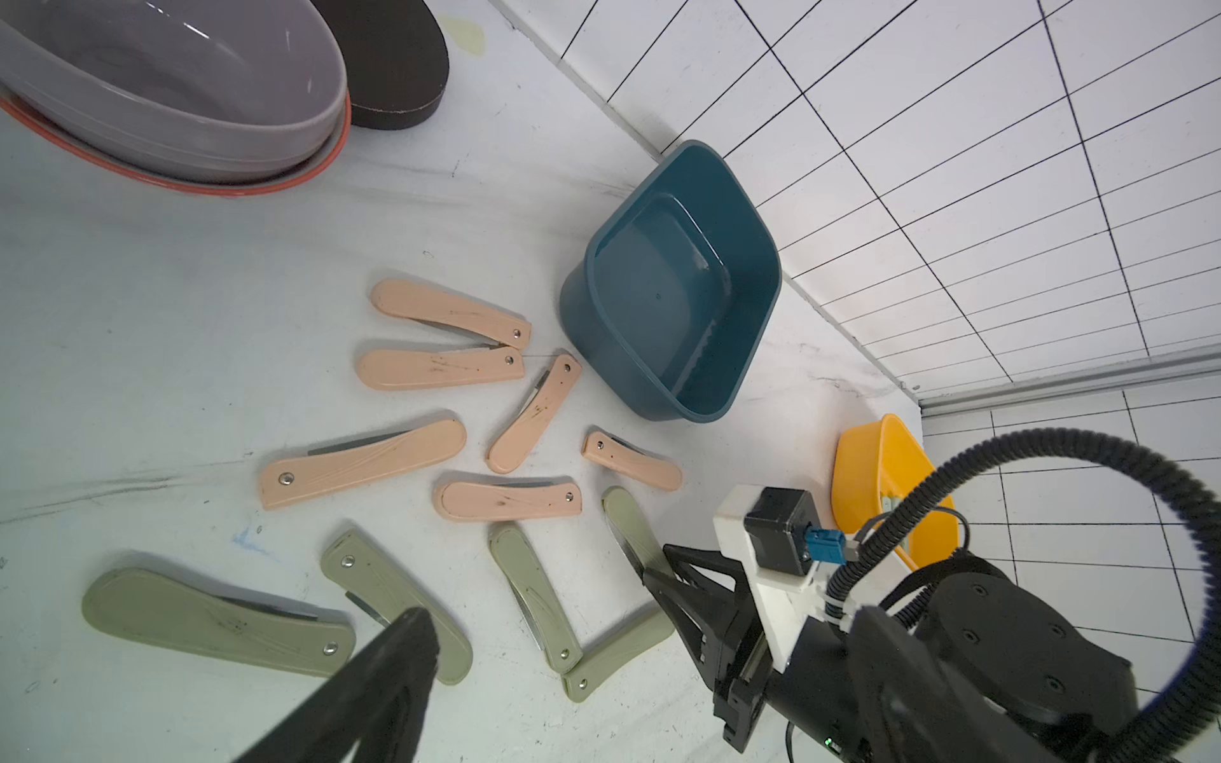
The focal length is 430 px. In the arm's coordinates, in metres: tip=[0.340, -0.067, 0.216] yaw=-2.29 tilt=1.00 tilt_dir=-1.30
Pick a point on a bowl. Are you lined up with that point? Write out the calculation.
Bowl: at (205, 88)
Spot straight below the gripper: (403, 570)
Gap right in the picture: about -0.122 m
Gap up in the picture: about 0.209 m
Picture right, in the arm's axes = (cos(yaw), sin(yaw)) = (cos(-2.29), sin(-2.29)) = (-0.659, -0.752)
Picture up, in the arm's axes = (-sin(yaw), cos(yaw)) = (0.752, -0.659)
Move = gap right * picture right + gap up * picture up = -0.122 * (-0.659, -0.752) + 0.209 * (0.752, -0.659) = (0.238, -0.046) m
Target = tip + move = (0.340, -0.067) + (0.238, -0.046) = (0.578, -0.113) m
Distance to move = sqrt(0.238^2 + (-0.046)^2) = 0.242 m
Lined up (within 0.02 m)? 0.242 >= 0.02, so no
